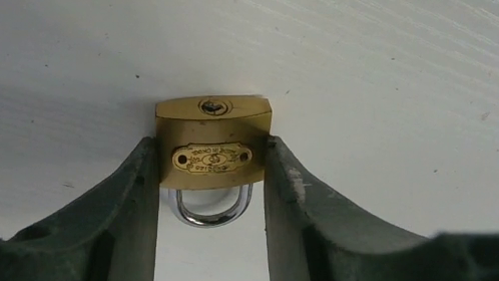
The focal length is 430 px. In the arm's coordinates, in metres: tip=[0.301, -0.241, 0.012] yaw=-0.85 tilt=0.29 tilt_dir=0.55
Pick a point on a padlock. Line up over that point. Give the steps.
Padlock: at (213, 128)
Spot straight below the gripper: (213, 142)
Gap right in the picture: about 0.000 m
Gap up in the picture: about 0.015 m
Picture right, in the arm's axes = (cos(yaw), sin(yaw)) = (cos(-0.85), sin(-0.85)) = (0.660, -0.751)
Picture up, in the arm's axes = (-sin(yaw), cos(yaw)) = (0.751, 0.660)
Move = gap right * picture right + gap up * picture up = 0.000 * (0.660, -0.751) + 0.015 * (0.751, 0.660) = (0.011, 0.010) m
Goal = tip + move = (0.301, -0.241) + (0.011, 0.010) = (0.312, -0.231) m
Length of the move = sqrt(0.011^2 + 0.010^2) = 0.015 m
Lined up already (within 0.02 m)? 0.015 < 0.02, so yes
